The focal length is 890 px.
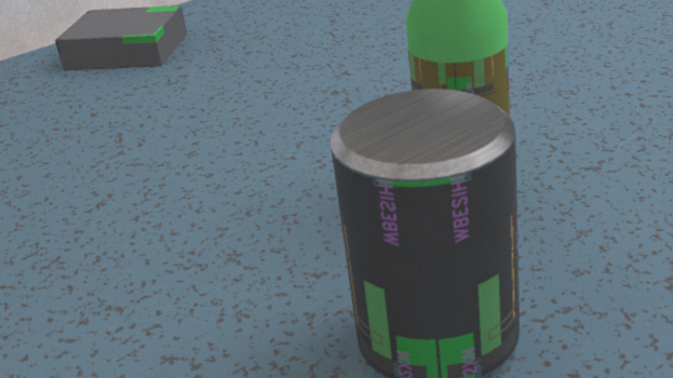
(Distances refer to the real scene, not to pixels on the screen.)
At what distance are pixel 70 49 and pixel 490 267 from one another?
50.6 centimetres

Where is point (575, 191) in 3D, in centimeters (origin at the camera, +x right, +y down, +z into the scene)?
(13.6, 0.2, 50.2)

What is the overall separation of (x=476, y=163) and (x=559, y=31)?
16.66 inches

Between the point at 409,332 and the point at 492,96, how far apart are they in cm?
15.6

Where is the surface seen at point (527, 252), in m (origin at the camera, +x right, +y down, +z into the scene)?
(0.099, 0.033, 0.457)

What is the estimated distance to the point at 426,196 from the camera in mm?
327

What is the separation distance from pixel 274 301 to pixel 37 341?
0.116 m

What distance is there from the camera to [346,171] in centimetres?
34.1

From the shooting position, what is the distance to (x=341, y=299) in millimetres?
442

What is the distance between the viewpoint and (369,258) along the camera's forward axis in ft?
1.162

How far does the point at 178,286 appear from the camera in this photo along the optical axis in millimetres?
469

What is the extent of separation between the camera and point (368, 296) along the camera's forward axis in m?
0.367

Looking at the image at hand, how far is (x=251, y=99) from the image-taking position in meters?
0.664

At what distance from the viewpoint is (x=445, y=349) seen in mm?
364

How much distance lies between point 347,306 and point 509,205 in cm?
11.9

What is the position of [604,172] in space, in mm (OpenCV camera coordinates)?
(158, -10, 516)

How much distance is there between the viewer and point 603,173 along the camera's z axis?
51.5cm
